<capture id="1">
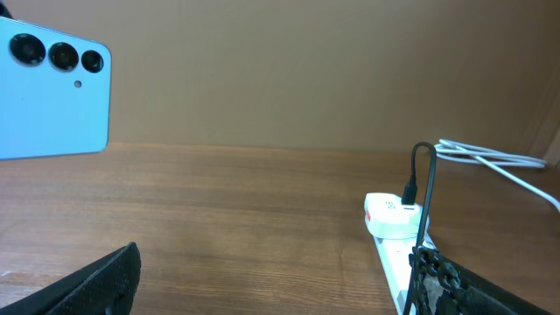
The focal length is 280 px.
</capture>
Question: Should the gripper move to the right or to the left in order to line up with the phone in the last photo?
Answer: left

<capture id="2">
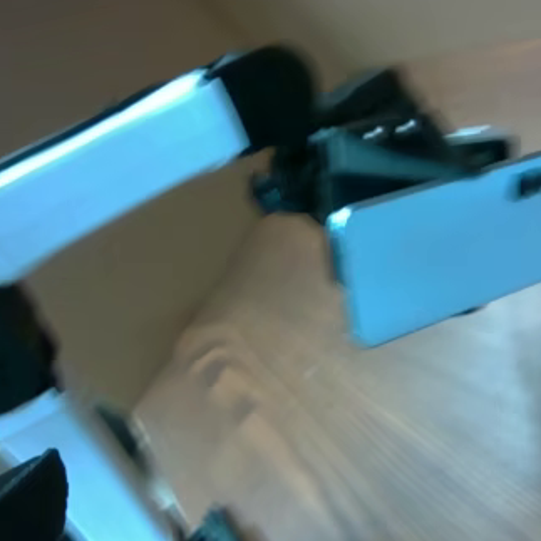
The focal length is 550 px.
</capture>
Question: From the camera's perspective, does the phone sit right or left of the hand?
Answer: right

